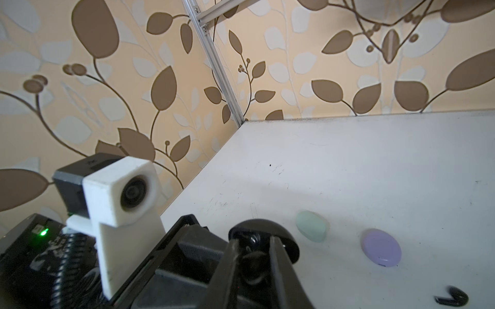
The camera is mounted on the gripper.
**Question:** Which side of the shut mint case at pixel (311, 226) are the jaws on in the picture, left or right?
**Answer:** Left

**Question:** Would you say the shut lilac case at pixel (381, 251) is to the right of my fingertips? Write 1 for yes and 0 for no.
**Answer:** 1

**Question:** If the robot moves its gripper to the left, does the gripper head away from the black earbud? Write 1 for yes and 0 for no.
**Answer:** 1

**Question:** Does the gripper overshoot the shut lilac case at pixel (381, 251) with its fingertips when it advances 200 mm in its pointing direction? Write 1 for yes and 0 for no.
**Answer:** 1

